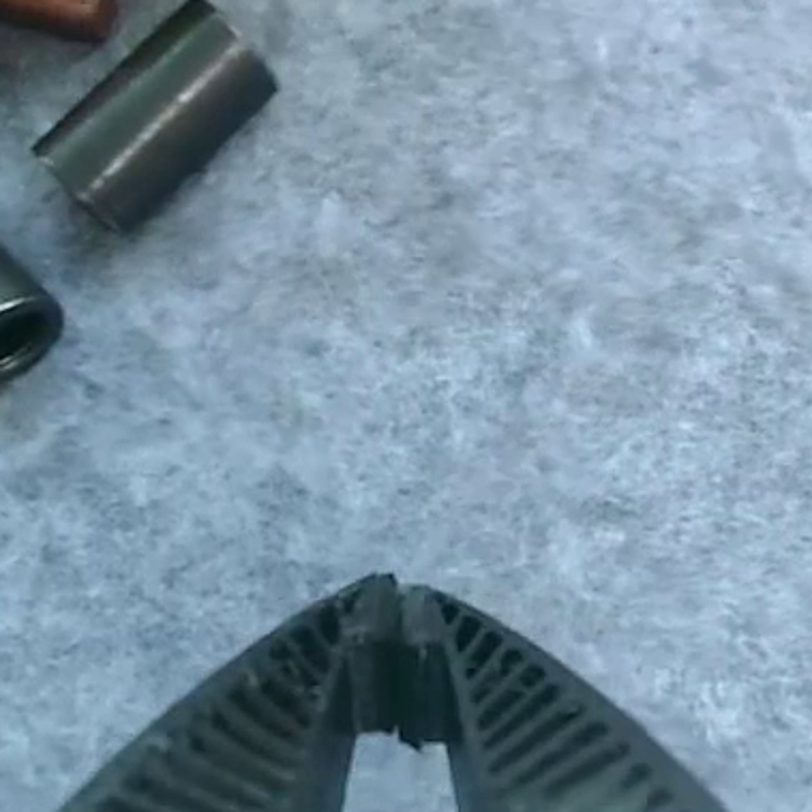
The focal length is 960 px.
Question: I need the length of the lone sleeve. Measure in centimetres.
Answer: 3.4

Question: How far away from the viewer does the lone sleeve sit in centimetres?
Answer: 14.1

